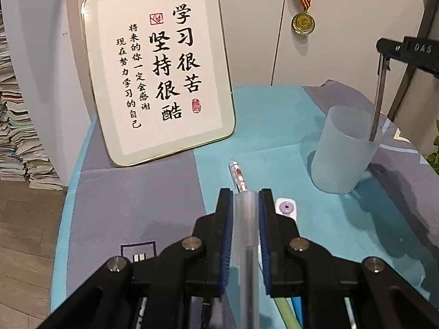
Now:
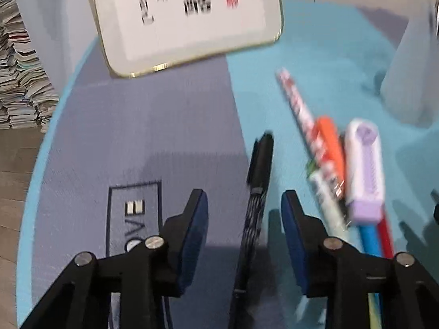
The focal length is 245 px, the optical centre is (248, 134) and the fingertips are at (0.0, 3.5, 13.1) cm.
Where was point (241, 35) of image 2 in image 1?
[204, 134]
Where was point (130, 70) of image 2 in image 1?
[126, 163]
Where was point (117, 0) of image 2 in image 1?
[114, 111]
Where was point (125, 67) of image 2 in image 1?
[122, 160]
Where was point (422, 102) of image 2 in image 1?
[340, 177]
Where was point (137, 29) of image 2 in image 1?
[129, 132]
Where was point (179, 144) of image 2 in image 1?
[165, 217]
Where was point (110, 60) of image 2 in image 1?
[111, 154]
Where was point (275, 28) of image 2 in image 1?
[229, 127]
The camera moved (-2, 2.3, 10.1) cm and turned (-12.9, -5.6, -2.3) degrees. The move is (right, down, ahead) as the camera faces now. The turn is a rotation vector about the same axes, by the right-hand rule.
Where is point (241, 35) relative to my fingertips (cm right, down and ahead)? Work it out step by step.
Match in image 1: (204, 134)
Lens distortion: too large to triangulate
Depth by eye ≈ 24.3 cm
Right of the camera ≈ -0.7 cm
Down from the camera ≈ -10.5 cm
Offset = (right, down, depth) − fingertips = (-0.7, -10.5, 24.3) − (0.0, 3.5, 13.1) = (-0.7, -14.0, 11.2) cm
Between the fingers? no
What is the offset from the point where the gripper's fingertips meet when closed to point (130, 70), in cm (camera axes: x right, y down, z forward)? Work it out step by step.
Match in image 1: (126, 163)
Lens distortion: too large to triangulate
Depth by eye ≈ 21.2 cm
Right of the camera ≈ -11.4 cm
Down from the camera ≈ -6.2 cm
Offset = (right, down, depth) − fingertips = (-11.4, -6.2, 21.2) − (0.0, 3.5, 13.1) = (-11.4, -9.7, 8.1) cm
Between the fingers? no
